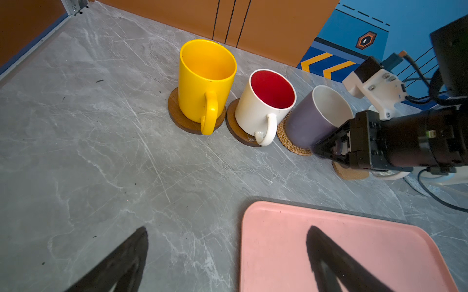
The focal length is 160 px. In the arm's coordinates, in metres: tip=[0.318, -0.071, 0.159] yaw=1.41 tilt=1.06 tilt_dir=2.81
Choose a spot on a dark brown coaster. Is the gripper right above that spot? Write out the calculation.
Dark brown coaster: pixel (177, 118)
Going straight down, the gripper lands at: (194, 247)
Offset right in the image ~ -0.050 m
Offset up in the image ~ 0.181 m
Image right, in the arm's axes = (cos(yaw), sin(yaw)) = (cos(1.41), sin(1.41)) = (0.160, 0.987)
Image up, in the arm's axes = (-sin(yaw), cos(yaw)) = (-0.987, 0.160)
Move = offset right * image right + offset up * image up = -0.050 * (0.160, 0.987) + 0.181 * (-0.987, 0.160) = (-0.187, -0.020) m
Goal = tip + move = (0.318, -0.071) + (-0.187, -0.020) = (0.131, -0.091) m
Distance to move = sqrt((-0.187)**2 + (-0.020)**2) = 0.188 m
Lined up (within 0.02 m)? 0.188 >= 0.02, so no
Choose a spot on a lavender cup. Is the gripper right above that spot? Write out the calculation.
Lavender cup: pixel (309, 121)
Going straight down, the gripper lands at: (194, 247)
Offset right in the image ~ 0.170 m
Offset up in the image ~ 0.174 m
Image right, in the arm's axes = (cos(yaw), sin(yaw)) = (cos(1.41), sin(1.41)) = (0.160, 0.987)
Image up, in the arm's axes = (-sin(yaw), cos(yaw)) = (-0.987, 0.160)
Move = offset right * image right + offset up * image up = 0.170 * (0.160, 0.987) + 0.174 * (-0.987, 0.160) = (-0.145, 0.196) m
Goal = tip + move = (0.318, -0.071) + (-0.145, 0.196) = (0.173, 0.125) m
Distance to move = sqrt((-0.145)**2 + 0.196**2) = 0.244 m
Lined up (within 0.02 m)? 0.244 >= 0.02, so no
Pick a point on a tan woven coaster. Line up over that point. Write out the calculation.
Tan woven coaster: pixel (286, 140)
Going straight down, the gripper lands at: (194, 247)
Offset right in the image ~ 0.169 m
Offset up in the image ~ 0.178 m
Image right, in the arm's axes = (cos(yaw), sin(yaw)) = (cos(1.41), sin(1.41)) = (0.160, 0.987)
Image up, in the arm's axes = (-sin(yaw), cos(yaw)) = (-0.987, 0.160)
Move = offset right * image right + offset up * image up = 0.169 * (0.160, 0.987) + 0.178 * (-0.987, 0.160) = (-0.149, 0.195) m
Goal = tip + move = (0.318, -0.071) + (-0.149, 0.195) = (0.169, 0.124) m
Distance to move = sqrt((-0.149)**2 + 0.195**2) = 0.245 m
Lined up already (within 0.02 m)? 0.245 >= 0.02, so no
